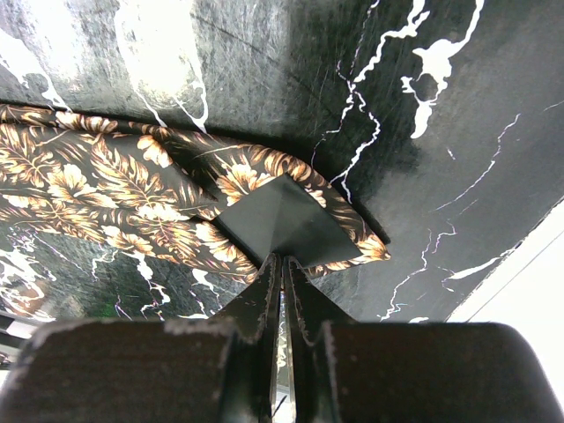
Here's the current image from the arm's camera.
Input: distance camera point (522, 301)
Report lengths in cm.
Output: 13.9 cm
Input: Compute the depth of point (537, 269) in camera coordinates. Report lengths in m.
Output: 0.124 m
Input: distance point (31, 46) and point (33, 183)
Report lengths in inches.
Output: 2.3 in
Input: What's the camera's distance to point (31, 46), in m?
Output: 0.103 m
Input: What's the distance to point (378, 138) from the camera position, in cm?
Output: 10.1 cm
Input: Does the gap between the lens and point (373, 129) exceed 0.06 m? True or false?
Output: true
